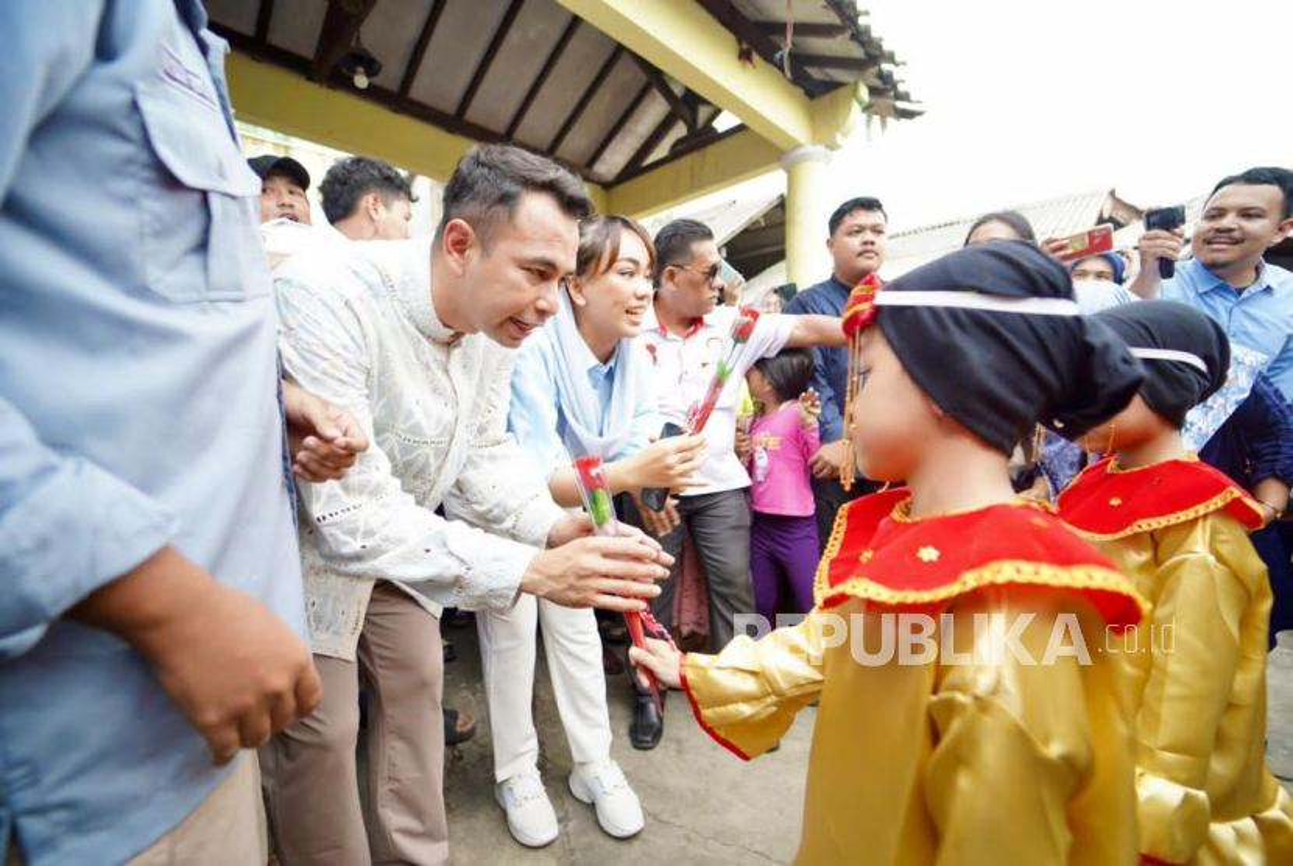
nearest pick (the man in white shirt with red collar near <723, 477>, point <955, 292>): Point <955, 292>
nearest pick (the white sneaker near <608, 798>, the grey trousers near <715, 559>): The white sneaker
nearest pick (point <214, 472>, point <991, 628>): Point <214, 472>
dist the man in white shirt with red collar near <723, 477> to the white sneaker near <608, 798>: 0.865 metres
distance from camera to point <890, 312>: 0.969 metres
